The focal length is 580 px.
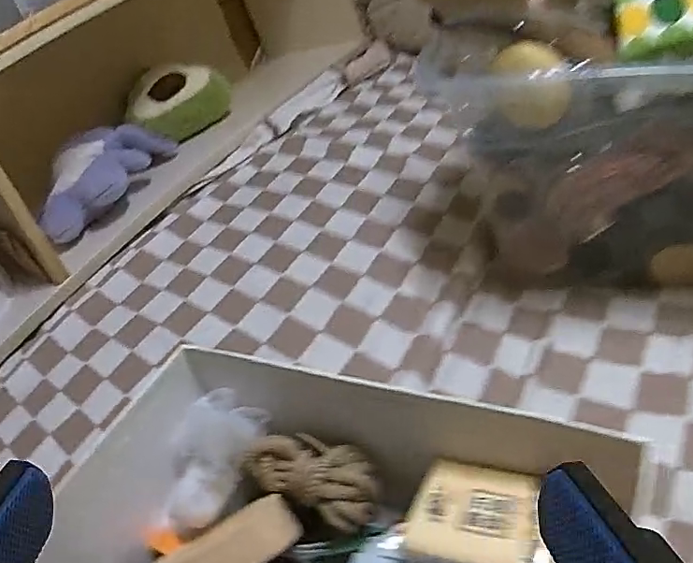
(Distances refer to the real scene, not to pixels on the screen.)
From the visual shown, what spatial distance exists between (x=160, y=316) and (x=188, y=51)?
2.137ft

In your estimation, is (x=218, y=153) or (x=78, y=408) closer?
(x=78, y=408)

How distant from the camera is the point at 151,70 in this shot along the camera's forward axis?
0.876 m

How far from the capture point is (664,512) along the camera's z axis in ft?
0.917

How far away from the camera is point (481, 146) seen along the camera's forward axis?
1.370ft

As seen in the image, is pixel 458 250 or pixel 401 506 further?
pixel 458 250

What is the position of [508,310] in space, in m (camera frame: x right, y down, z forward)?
(0.132, 0.023, 0.460)

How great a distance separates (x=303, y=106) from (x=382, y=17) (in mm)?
259

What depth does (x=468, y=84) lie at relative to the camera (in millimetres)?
365

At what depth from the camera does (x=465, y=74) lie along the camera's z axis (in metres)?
0.376

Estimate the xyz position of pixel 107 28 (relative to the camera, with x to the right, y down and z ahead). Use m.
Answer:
(-0.393, -0.430, 0.845)

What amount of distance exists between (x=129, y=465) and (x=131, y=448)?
1.0 centimetres

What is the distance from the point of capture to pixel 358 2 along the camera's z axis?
0.970 metres

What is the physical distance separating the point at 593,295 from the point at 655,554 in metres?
0.397

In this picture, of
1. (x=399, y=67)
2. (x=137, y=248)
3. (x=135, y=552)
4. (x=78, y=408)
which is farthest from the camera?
(x=399, y=67)

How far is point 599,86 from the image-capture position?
33.0cm

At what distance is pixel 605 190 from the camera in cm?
38.8

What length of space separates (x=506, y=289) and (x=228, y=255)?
11.63 inches

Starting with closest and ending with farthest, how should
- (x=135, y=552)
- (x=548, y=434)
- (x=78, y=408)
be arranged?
1. (x=548, y=434)
2. (x=135, y=552)
3. (x=78, y=408)

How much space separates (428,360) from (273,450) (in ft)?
0.551

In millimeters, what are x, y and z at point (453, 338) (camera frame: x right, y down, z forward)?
(85, 45, 454)

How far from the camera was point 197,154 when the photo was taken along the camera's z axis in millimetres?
791

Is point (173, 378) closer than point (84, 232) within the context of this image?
Yes
